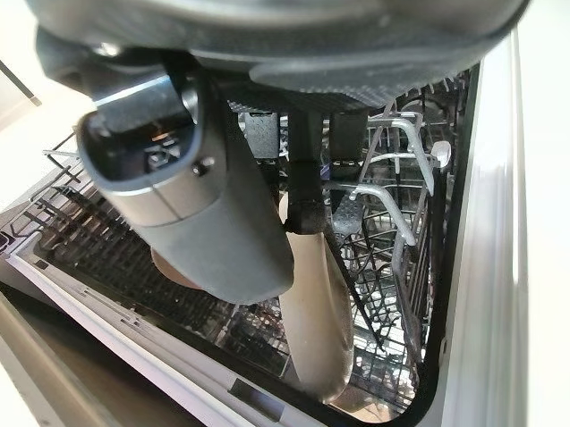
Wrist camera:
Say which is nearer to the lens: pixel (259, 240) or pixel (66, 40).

Pixel (66, 40)

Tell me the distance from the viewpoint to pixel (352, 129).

11.3 cm

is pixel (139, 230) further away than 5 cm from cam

Yep

